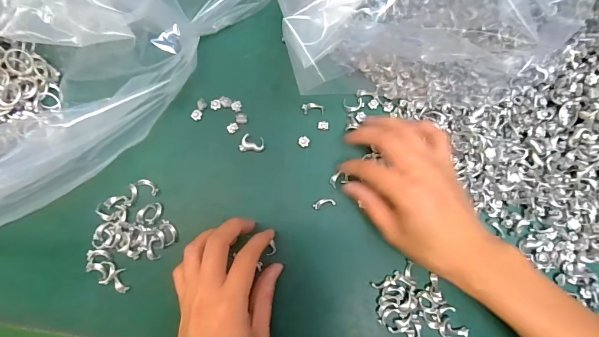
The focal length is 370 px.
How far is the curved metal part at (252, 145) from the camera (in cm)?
32.9
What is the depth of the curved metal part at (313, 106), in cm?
33.7
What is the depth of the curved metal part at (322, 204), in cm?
32.3
